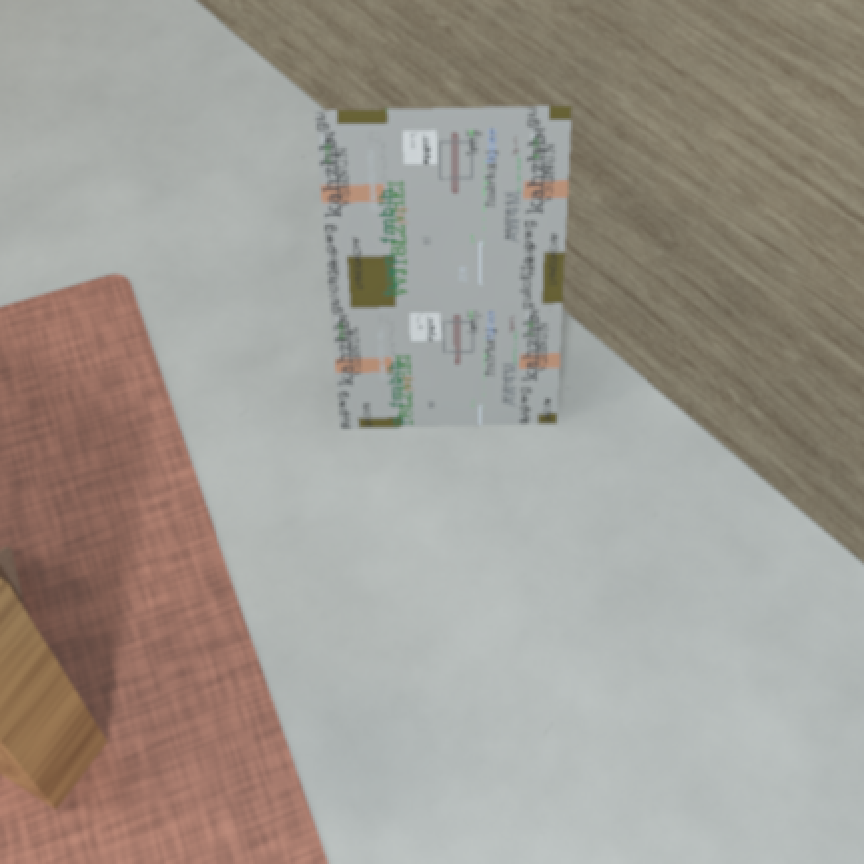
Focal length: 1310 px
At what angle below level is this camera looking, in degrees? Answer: 57°
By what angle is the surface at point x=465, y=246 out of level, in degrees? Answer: 72°
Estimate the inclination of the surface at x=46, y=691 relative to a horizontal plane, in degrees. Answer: 90°
